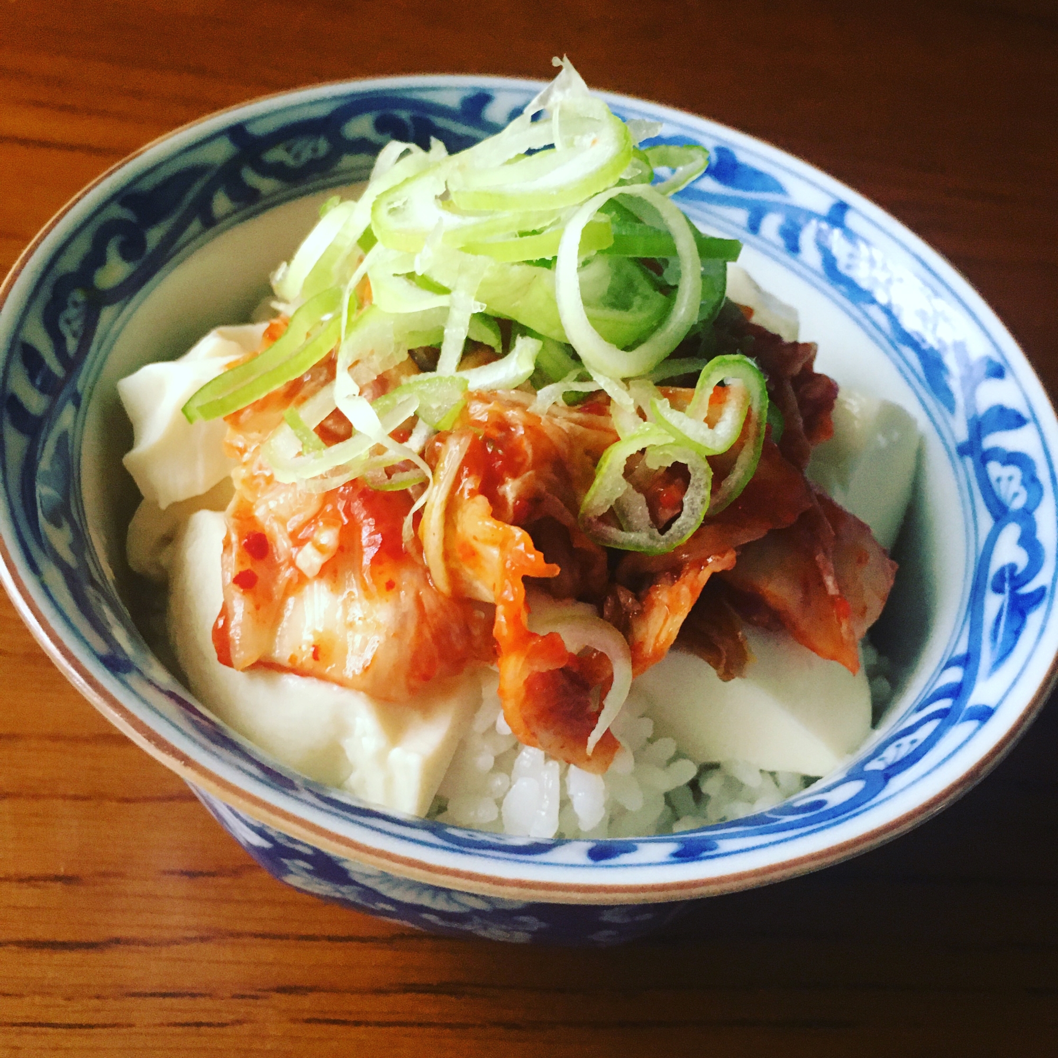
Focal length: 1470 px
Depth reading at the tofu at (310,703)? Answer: 7.4 inches
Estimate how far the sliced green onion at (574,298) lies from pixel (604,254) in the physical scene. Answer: 0.4 inches
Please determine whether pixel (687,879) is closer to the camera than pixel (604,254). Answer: yes
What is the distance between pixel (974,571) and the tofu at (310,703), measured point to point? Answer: 3.7 inches
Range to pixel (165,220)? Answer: 8.7 inches
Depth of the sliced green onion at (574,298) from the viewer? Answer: 7.3 inches
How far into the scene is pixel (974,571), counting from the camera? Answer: 8.0 inches
